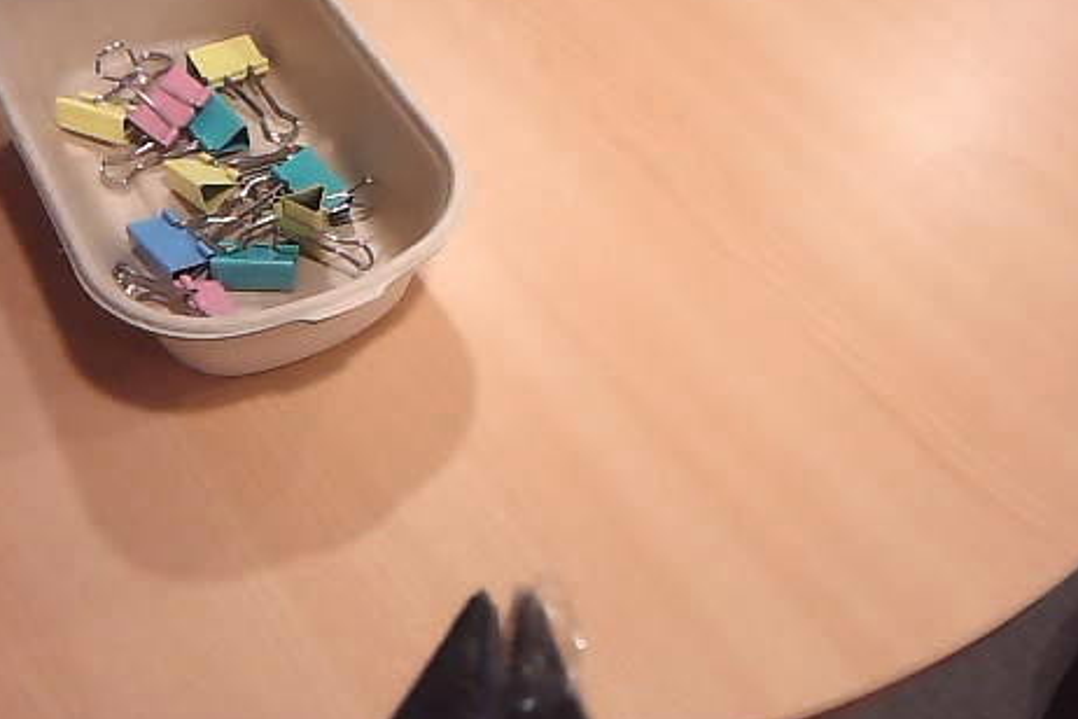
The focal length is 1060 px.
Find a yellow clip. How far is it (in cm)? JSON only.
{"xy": [222, 61], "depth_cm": 39.6}
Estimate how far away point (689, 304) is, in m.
0.374
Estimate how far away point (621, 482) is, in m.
0.324
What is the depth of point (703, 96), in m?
0.451
